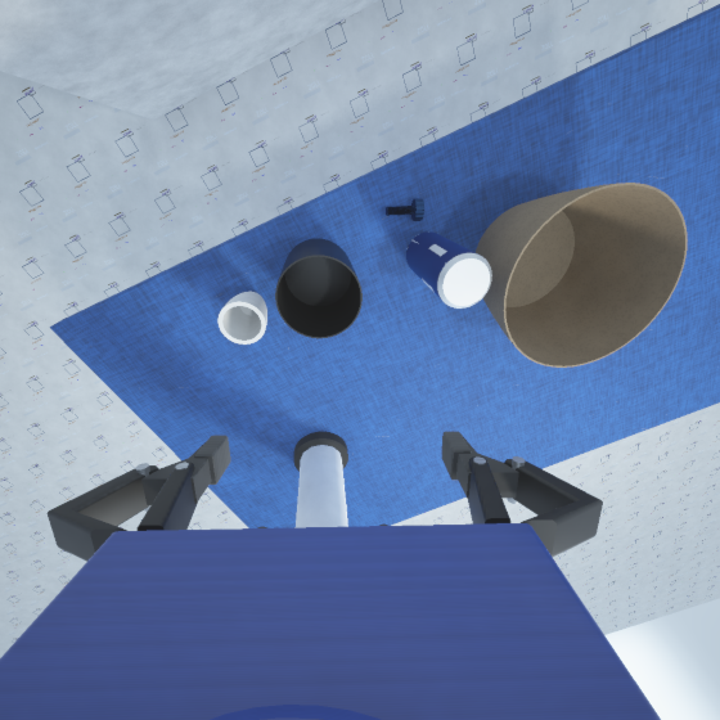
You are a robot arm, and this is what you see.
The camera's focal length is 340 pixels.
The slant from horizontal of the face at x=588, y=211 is 78°.
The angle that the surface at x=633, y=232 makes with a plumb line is 10°.
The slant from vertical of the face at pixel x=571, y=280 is 13°.
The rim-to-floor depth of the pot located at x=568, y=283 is 128mm.
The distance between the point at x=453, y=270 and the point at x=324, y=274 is 176mm.
